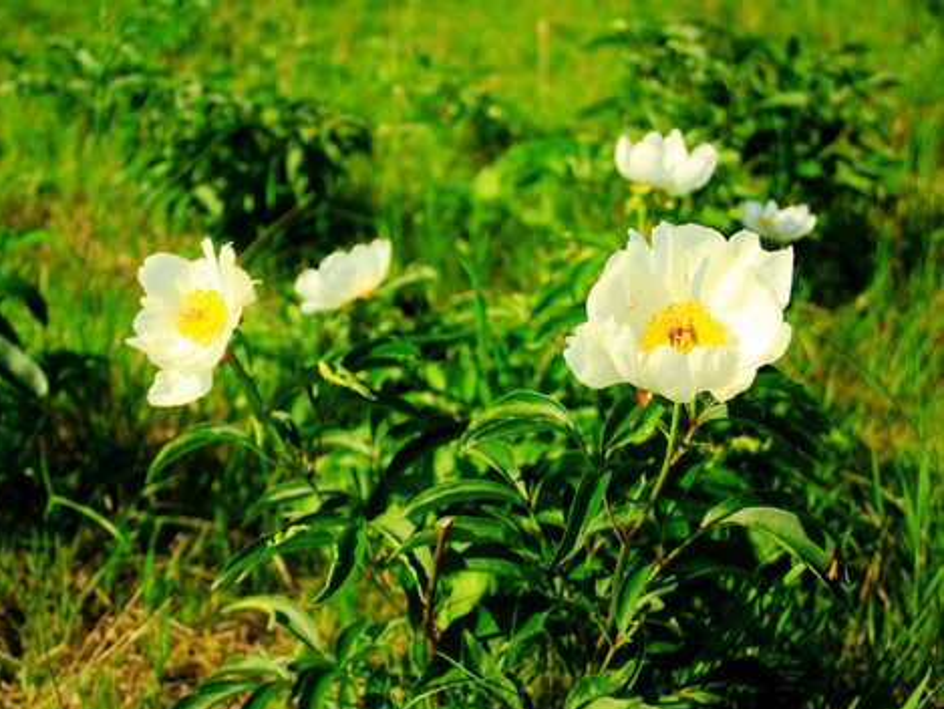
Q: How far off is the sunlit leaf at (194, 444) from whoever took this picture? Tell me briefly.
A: The camera is 75.7 cm from the sunlit leaf at (194, 444).
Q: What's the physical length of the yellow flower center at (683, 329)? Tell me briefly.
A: I'd say 3.9 cm.
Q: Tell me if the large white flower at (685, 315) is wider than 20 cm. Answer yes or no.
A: No
